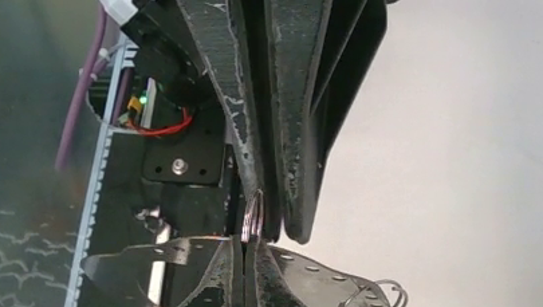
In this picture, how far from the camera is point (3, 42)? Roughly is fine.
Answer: 23 in
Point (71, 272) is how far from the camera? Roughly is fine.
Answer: 19 in
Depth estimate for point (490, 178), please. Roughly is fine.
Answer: 20 in
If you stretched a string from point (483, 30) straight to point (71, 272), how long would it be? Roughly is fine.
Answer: 17 in
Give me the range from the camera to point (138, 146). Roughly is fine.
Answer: 21 in
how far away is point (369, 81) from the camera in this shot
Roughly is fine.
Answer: 22 in
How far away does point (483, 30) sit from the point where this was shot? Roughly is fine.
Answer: 22 in
